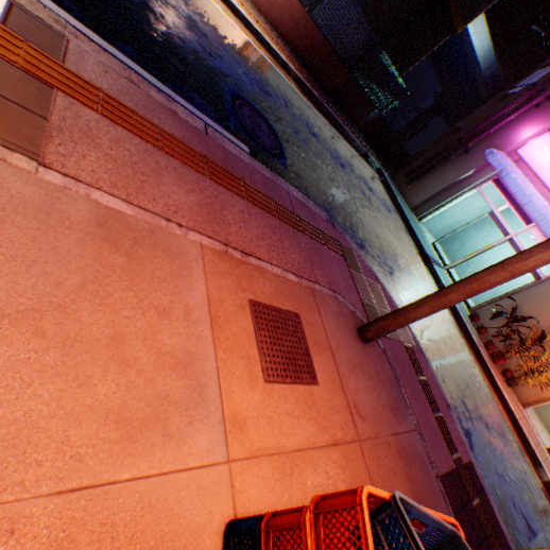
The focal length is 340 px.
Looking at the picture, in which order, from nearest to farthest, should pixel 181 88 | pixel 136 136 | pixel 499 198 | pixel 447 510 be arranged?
pixel 136 136 < pixel 447 510 < pixel 181 88 < pixel 499 198

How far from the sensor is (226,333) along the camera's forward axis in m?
2.32

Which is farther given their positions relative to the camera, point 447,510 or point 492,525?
point 492,525

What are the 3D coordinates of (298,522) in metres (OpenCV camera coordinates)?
(0.10, 1.01, 1.41)

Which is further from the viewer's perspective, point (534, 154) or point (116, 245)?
point (534, 154)

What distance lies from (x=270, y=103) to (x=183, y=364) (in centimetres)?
634

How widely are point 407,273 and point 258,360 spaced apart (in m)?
7.21

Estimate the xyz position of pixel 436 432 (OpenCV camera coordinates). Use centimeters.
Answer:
(203, 198, 433)

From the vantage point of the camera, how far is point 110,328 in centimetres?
171

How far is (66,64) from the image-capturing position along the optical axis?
241cm

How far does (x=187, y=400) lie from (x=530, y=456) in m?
10.5

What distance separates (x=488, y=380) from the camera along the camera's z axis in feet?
31.6

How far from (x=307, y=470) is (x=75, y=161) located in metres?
2.46

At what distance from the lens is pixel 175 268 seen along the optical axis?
2.26 metres

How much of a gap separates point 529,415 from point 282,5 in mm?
14756

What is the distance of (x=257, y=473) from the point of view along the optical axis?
1.96 metres

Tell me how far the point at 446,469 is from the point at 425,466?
597 mm

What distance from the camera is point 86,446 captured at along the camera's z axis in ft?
4.55

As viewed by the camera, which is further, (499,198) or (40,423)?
(499,198)

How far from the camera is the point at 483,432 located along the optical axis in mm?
6777

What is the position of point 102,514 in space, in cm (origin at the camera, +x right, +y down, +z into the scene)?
(-67, 92, 132)

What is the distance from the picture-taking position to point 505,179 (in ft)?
38.4

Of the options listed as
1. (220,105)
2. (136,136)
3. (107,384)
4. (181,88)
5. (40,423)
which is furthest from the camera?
(220,105)
